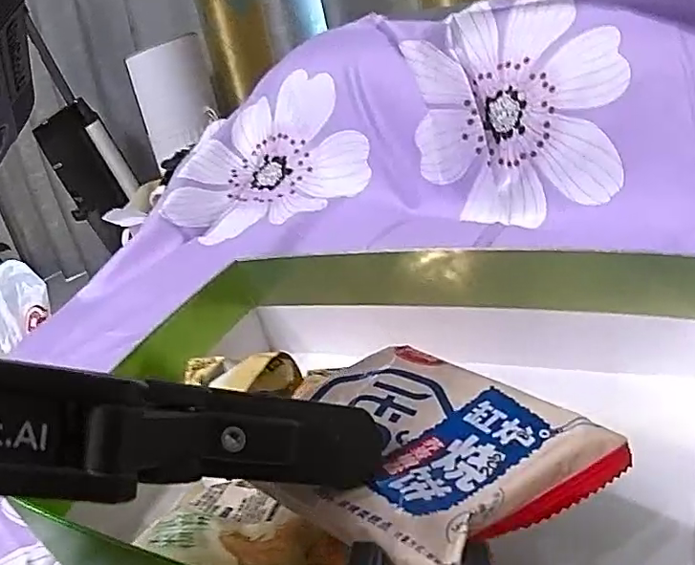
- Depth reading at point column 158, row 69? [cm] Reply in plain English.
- Seen from the camera, point column 158, row 69 lies at a depth of 112.0 centimetres.
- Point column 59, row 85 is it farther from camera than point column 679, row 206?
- yes
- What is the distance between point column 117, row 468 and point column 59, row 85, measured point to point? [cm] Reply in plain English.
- Point column 117, row 468 and point column 59, row 85 are 148.6 centimetres apart.
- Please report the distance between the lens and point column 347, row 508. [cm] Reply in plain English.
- Measured from the camera, point column 347, row 508 is 12.7 centimetres away.
